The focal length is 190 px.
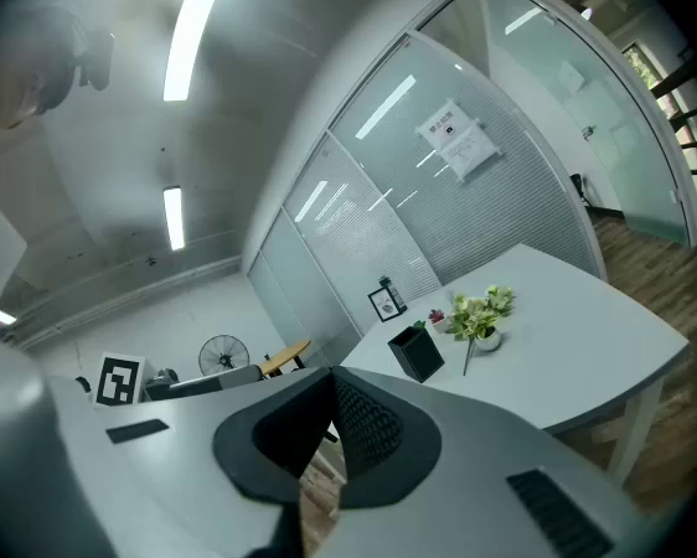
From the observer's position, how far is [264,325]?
3.703 meters

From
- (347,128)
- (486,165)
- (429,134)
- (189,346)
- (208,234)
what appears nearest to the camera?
(486,165)

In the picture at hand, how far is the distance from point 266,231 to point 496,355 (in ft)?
9.728

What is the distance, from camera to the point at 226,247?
3.831m

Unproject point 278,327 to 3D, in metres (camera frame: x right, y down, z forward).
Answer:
(-1.434, 1.020, 3.641)

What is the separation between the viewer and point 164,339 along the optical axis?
254.8 cm

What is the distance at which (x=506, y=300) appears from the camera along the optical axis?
45.0cm

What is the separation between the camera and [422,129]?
1.056 metres

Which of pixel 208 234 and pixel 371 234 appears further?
pixel 208 234

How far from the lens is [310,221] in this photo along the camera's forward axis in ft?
6.714

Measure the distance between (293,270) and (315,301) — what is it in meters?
0.559

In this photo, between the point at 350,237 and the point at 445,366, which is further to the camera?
the point at 350,237

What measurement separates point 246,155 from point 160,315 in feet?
11.304

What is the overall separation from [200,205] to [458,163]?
151.67 inches

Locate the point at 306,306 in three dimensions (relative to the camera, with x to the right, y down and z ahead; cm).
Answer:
(-60.2, 40.9, 266.7)

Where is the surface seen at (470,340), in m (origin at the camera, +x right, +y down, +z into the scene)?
(0.322, 0.161, 0.440)

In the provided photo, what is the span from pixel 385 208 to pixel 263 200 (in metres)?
1.939

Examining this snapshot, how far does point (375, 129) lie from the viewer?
49.11 inches

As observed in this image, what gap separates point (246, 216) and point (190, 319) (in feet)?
7.682

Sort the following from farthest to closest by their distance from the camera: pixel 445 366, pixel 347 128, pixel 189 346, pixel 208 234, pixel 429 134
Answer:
pixel 208 234 > pixel 189 346 > pixel 347 128 > pixel 429 134 > pixel 445 366

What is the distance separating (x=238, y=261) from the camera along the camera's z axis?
3675mm

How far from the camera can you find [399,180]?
130.6cm

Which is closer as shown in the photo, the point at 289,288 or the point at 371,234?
the point at 371,234
